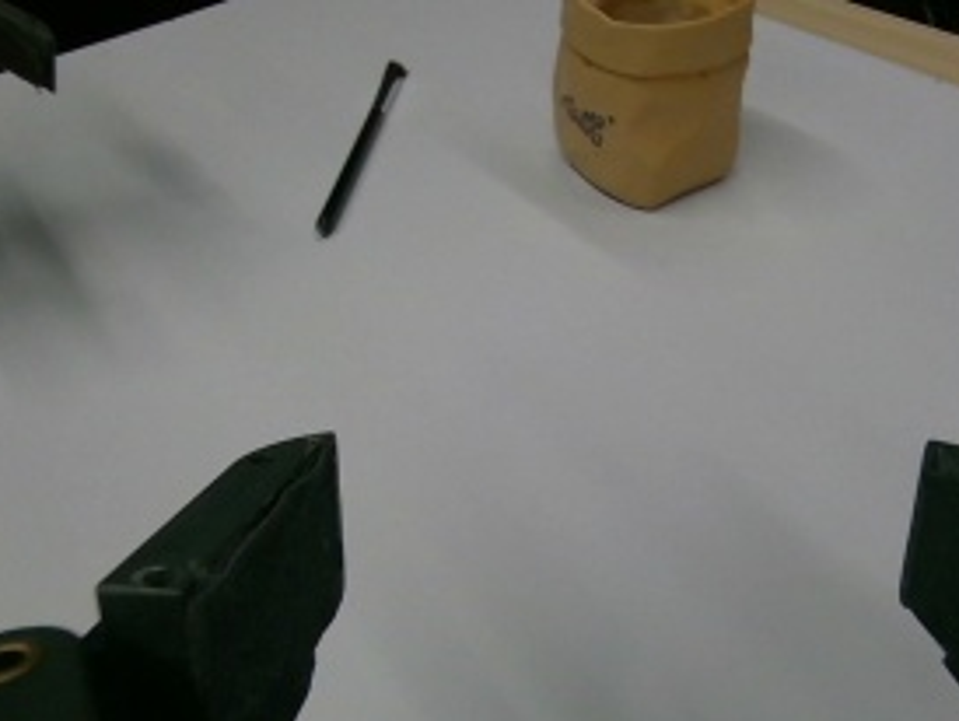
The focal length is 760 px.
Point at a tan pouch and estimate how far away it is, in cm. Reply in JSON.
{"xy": [656, 54], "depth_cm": 27.3}
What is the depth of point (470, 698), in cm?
19.5
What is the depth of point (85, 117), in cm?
42.0
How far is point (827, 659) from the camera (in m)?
0.194
